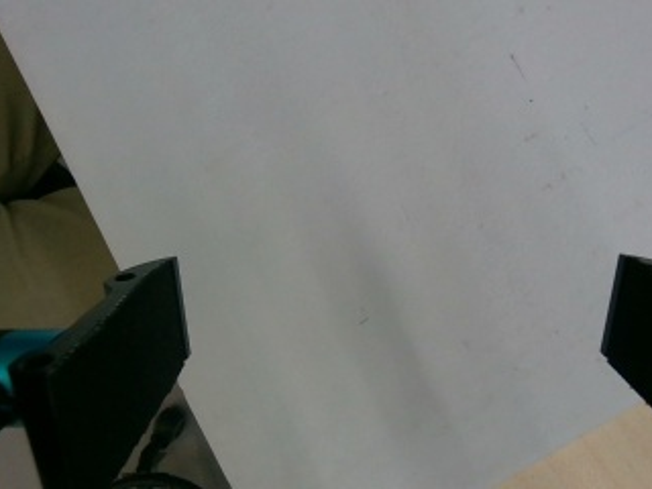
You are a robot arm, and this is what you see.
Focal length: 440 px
How much distance lies between the point at (267, 310) and the point at (445, 439), point to point? Measure in inches. Format: JSON
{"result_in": 4.4}
How far do you reckon the point at (485, 408) is from the point at (269, 296)? Measure in inches. Format: JSON
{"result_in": 4.9}
what is distance between the point at (557, 288) and the point at (157, 21)
Measure in inches. Format: JSON
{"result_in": 10.1}
